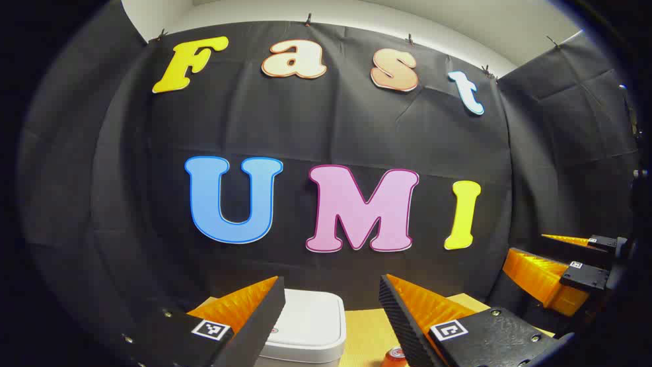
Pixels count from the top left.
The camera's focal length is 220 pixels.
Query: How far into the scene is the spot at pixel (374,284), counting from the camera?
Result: 65.7 cm
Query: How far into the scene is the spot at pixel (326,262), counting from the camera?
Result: 64.7 cm
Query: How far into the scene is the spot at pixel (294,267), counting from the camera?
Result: 64.0 cm
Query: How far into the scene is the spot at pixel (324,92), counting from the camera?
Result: 66.3 cm
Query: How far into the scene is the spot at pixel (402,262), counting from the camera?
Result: 66.1 cm
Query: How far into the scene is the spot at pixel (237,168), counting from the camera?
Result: 61.3 cm
